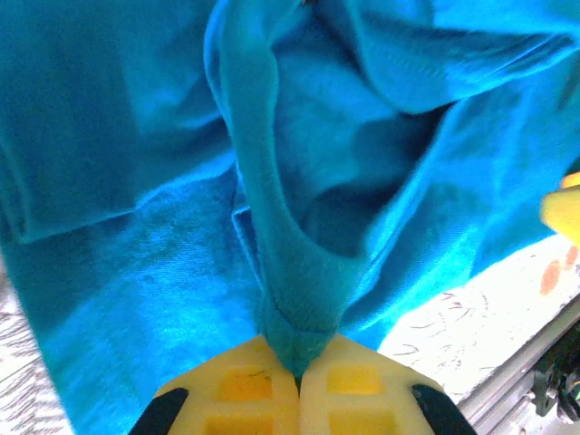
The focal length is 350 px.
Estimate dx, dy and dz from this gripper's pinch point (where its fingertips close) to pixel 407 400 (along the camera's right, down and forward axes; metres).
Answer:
(0.017, -0.004, -0.035)

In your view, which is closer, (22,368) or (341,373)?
(341,373)

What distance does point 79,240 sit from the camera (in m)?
0.10

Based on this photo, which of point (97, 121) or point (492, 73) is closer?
point (97, 121)

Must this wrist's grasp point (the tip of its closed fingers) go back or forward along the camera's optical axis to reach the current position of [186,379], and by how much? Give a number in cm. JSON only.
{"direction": "back", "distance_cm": 2.7}

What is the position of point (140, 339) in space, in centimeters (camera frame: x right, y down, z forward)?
(-5.3, 4.2, 12.0)

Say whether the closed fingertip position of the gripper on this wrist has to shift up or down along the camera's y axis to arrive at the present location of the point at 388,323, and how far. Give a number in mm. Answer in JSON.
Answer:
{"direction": "down", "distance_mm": 20}

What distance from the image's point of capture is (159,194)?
11.1 centimetres

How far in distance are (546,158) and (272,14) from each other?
0.628 ft

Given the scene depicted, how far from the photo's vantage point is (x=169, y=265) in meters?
0.12

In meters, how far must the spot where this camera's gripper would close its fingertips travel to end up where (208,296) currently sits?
0.05

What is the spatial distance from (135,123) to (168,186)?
20 mm

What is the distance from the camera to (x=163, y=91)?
0.334ft

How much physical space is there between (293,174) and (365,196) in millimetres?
34

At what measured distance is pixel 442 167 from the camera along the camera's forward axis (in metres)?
0.16

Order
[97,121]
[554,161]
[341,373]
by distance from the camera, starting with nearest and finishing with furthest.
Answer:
1. [341,373]
2. [97,121]
3. [554,161]

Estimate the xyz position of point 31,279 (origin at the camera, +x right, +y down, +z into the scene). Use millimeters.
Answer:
(-74, 17, 99)

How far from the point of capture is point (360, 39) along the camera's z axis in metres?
0.12

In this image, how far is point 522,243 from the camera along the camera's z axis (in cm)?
22.1

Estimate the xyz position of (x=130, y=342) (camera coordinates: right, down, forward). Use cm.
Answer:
(-5.5, 4.2, 11.8)

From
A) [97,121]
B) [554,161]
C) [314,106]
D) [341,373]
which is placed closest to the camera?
[341,373]

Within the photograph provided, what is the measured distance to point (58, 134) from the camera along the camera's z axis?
0.305 ft

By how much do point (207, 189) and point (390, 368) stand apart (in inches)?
3.20

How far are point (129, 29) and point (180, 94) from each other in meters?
0.02

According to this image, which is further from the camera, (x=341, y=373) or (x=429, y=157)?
(x=429, y=157)

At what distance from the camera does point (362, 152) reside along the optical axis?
5.40 inches

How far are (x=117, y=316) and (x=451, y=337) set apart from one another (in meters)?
0.22
